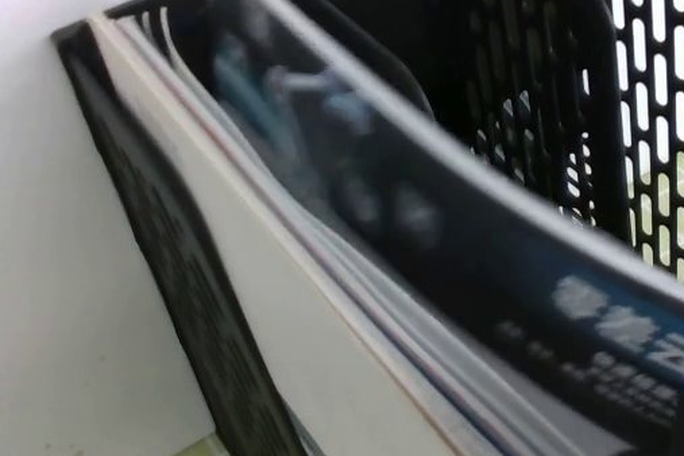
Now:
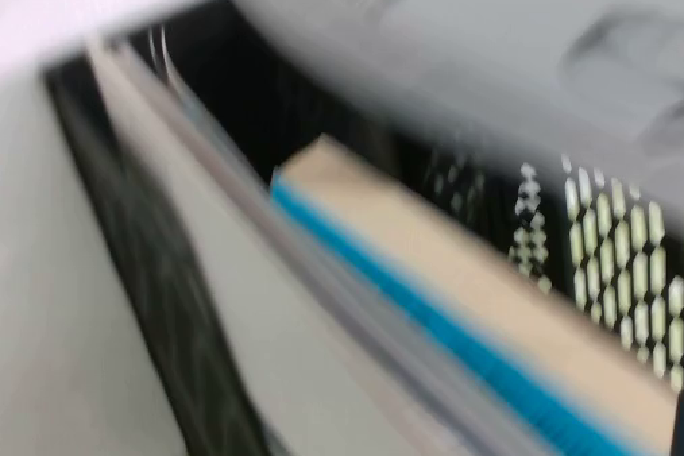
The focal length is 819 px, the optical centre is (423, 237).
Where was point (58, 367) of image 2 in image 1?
[80, 347]
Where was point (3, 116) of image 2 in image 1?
[12, 82]
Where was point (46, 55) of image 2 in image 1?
[57, 15]
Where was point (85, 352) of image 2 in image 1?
[108, 331]
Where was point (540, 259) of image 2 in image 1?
hidden
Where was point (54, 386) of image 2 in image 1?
[76, 366]
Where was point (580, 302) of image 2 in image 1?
hidden
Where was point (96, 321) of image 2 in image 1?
[118, 299]
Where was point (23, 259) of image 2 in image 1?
[39, 235]
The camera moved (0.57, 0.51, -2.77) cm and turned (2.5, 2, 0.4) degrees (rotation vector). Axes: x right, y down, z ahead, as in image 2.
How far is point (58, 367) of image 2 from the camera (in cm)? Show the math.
In image 1: (80, 347)
Lens distortion: small
With the camera's turn undone = (80, 347) rotated by (-2.5, -2, -0.4) degrees = (44, 388)
Shift in y = 388 - 367 = 21 px
Pixels from centre = 388 - 237 = 151 px
Depth = (focal length * move down - pixels from centre * move ahead) / shift = (819 * 0.51 - 151 * (-2.77)) / 21 = (417.69 - (-418.27)) / 21 = 835.96 / 21 = 39.8 cm
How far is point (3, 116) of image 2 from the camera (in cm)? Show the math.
In image 1: (12, 82)
Lens distortion: small
With the camera's turn undone = (12, 82) rotated by (-2.5, -2, -0.4) degrees = (-22, 119)
Shift in x = -22 - 3 = -25 px
Pixels from centre = -22 - 423 = -445 px
Depth = (focal length * move right - pixels from centre * move ahead) / shift = (819 * 0.57 - (-445) * (-2.77)) / (-25) = (466.83 - 1232.65) / (-25) = -765.82 / (-25) = 30.6 cm
